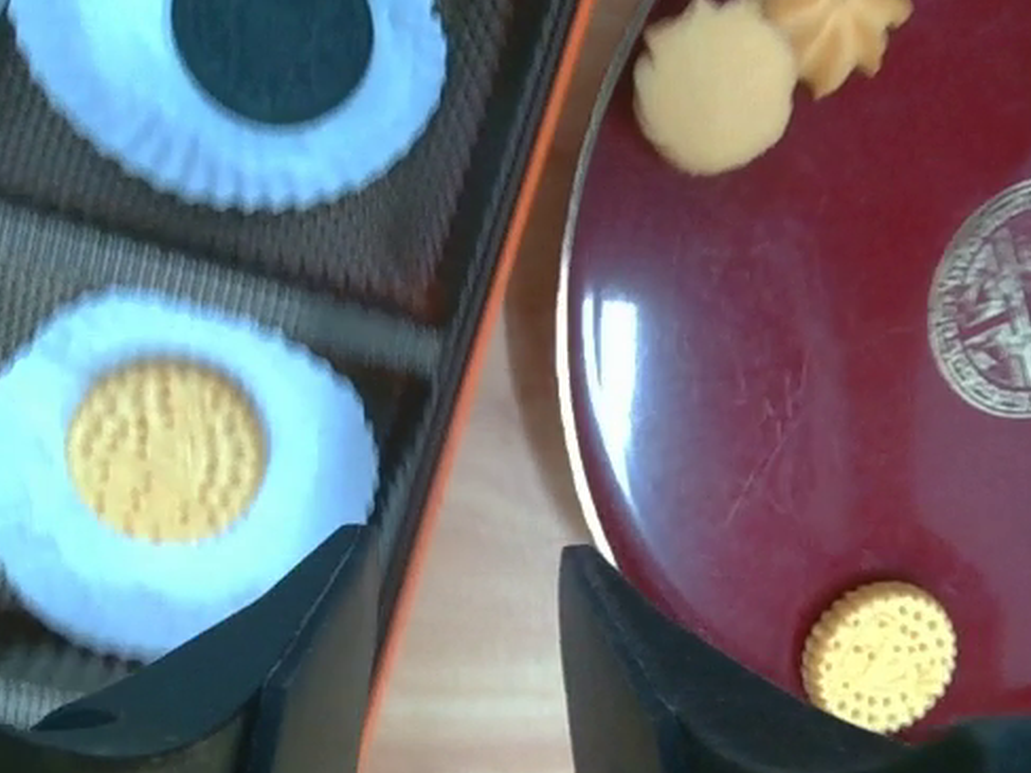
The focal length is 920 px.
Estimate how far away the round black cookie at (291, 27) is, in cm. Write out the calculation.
Physical span ≈ 4.5 cm
Endpoints: (172, 27), (373, 27)
Span in pixels = 373 - 172 = 201 px
Depth = focal length × physical span / span in pixels = 920 × 4.5 / 201 = 20.6 cm
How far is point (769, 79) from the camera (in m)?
0.225
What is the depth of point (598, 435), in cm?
24.8
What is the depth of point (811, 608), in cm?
26.9
